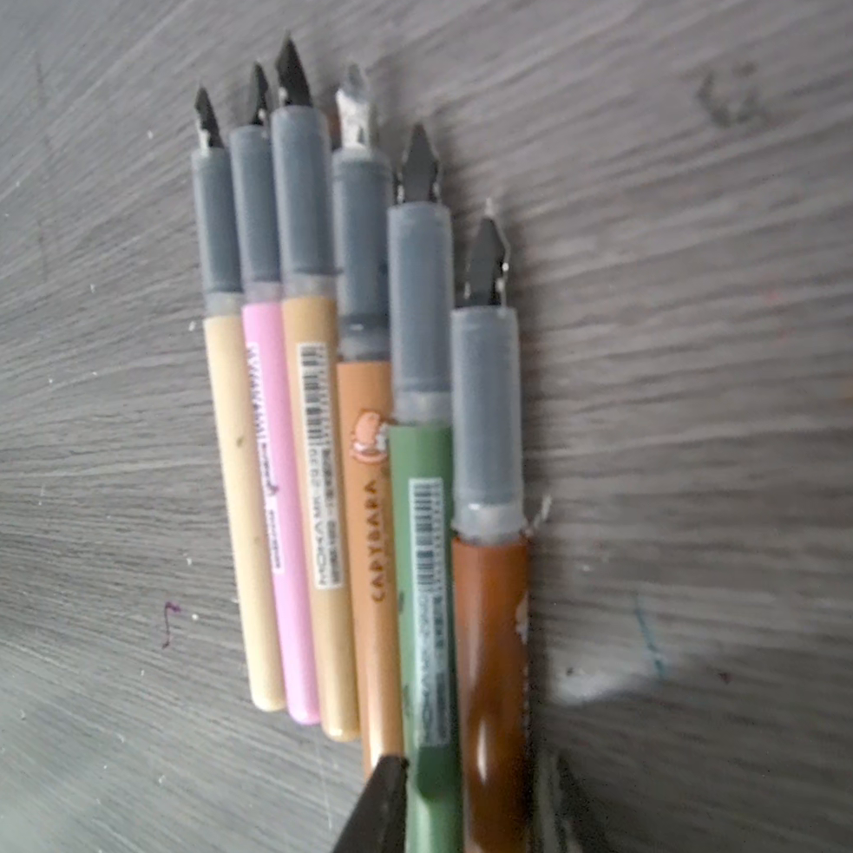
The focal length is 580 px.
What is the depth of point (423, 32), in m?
0.096
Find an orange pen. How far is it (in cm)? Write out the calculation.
Location: (491, 547)
Edges: (455, 590), (527, 589)
Span in pixels = sqrt((527 - 455)**2 + (590 - 589)**2) = 72 px
Physical span ~ 1.1 cm
Depth = focal length * physical span / span in pixels = 580 * 1.1 / 72 = 8.9 cm
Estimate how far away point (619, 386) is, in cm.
8.2
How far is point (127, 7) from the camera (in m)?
0.146
